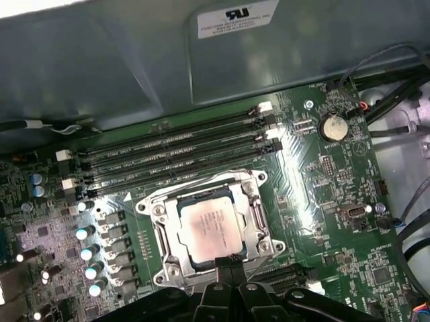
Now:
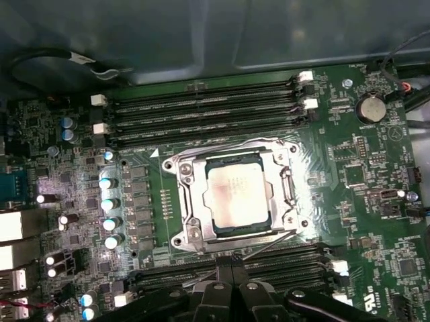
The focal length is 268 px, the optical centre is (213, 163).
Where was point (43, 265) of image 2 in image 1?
[32, 319]
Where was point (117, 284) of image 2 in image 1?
out of view
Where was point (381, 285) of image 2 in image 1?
[358, 295]
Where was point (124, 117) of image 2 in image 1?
[93, 165]
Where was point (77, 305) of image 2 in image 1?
out of view
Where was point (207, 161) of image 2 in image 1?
[179, 199]
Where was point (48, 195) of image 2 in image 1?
[27, 252]
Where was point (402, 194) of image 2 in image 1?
[369, 209]
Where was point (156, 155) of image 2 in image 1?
[129, 198]
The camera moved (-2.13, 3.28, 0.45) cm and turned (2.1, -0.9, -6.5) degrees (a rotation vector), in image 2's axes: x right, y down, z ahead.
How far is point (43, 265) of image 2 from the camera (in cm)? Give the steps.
Match in image 1: (32, 319)
Lens distortion: small
With the camera's turn undone = (32, 319) rotated by (-2.1, 0.9, 6.5) degrees = (17, 309)
Disparity in y = 309 − 265 = 44 px
Pixels from centre = 309 − 163 = 146 px
Depth = (focal length × move down − pixels from centre × move ahead) / disparity = (268 × 3.28 − 146 × 0.45) / 44 = (879.04 − 65.7) / 44 = 813.34 / 44 = 18.5 cm
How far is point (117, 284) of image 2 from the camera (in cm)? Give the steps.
Match in image 1: out of view, so can't triangulate
Estimated depth ≈ 17.1 cm
